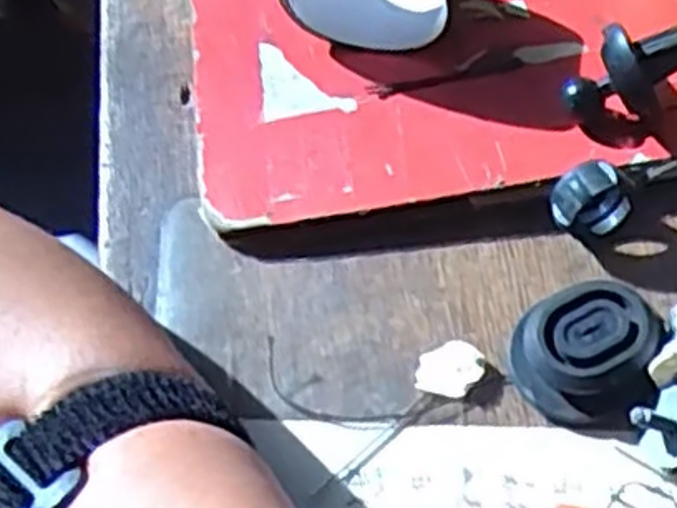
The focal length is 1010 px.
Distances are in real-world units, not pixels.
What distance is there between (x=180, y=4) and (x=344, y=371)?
0.581ft

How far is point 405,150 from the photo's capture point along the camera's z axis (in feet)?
1.18

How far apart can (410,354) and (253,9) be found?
155mm

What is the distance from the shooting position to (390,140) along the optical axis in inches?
14.32

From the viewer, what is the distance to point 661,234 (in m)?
0.35

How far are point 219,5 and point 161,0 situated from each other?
0.03 meters

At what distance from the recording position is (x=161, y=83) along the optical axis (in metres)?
0.40

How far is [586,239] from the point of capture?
1.127 feet

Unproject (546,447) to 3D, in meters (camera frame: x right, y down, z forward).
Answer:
(0.065, 0.061, 0.311)

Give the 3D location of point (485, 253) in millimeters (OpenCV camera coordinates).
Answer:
(51, 0, 349)

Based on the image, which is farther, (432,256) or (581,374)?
(432,256)

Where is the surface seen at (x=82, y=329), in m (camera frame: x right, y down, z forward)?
(-0.067, 0.020, 0.283)

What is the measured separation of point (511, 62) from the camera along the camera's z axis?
0.37 meters

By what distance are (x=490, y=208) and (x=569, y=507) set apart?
107mm

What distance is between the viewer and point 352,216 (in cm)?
35.4

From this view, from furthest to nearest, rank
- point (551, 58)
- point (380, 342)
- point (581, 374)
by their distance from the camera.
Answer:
1. point (551, 58)
2. point (380, 342)
3. point (581, 374)

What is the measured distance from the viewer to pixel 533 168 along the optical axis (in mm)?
349

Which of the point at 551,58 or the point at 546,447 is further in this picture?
the point at 551,58

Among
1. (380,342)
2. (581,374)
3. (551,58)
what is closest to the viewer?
(581,374)

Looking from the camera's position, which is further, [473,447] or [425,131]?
[425,131]

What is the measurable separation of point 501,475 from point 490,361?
0.125ft

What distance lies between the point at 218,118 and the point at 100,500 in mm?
178

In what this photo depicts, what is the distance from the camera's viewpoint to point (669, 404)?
30.1 cm
